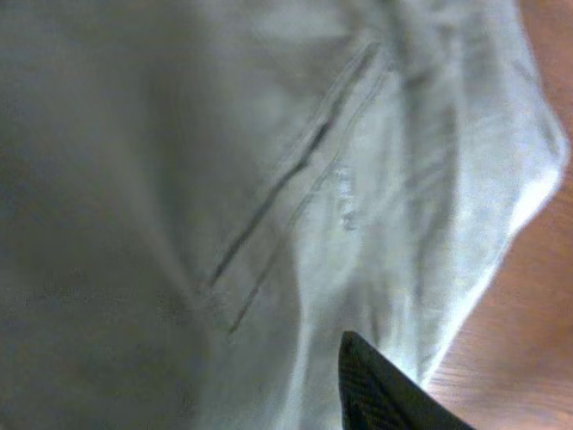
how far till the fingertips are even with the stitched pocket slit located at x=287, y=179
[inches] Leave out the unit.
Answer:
4.7
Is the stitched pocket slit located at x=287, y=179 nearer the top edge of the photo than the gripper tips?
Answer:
yes
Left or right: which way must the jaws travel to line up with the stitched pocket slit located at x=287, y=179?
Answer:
right
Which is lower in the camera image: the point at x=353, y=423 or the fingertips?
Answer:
the point at x=353, y=423
